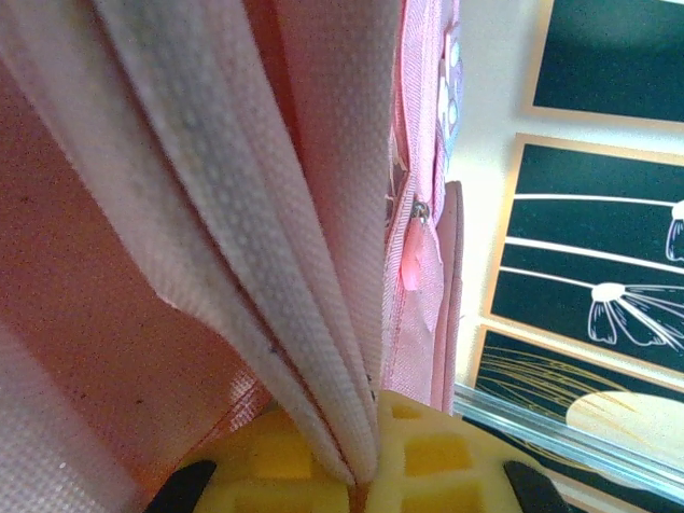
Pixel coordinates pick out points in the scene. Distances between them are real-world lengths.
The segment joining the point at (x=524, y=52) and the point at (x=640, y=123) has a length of 5.0 inches.
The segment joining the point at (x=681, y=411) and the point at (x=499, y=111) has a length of 21.2 inches.
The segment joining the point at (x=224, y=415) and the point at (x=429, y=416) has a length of 1.6 inches.
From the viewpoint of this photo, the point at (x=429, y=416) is 3.1 inches away.
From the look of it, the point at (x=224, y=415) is 3.3 inches from the camera.
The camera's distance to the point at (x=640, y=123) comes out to 15.6 inches.
